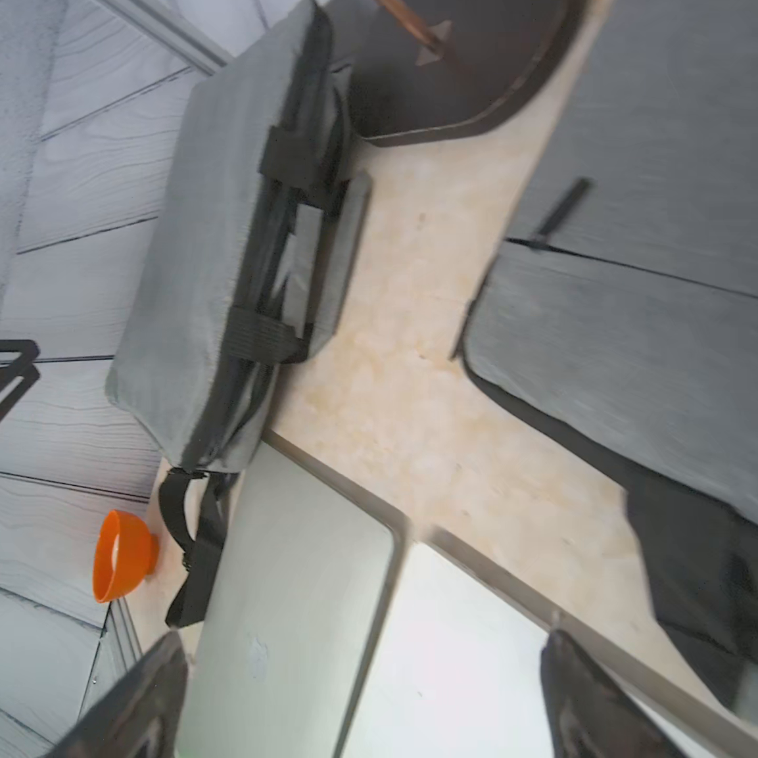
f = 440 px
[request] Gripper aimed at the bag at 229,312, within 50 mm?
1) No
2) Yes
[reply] 1
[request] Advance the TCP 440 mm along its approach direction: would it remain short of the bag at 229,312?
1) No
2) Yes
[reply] 1
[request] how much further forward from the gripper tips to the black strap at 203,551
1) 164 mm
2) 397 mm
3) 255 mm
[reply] 3
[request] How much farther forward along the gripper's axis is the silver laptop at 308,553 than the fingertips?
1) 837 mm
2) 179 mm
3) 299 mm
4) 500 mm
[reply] 2
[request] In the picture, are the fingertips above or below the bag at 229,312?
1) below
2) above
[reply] 1
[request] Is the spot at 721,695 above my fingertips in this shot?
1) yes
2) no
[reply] 2
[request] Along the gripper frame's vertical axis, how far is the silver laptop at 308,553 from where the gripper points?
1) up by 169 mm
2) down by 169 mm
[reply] 2
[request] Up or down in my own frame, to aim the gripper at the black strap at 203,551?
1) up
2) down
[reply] 2
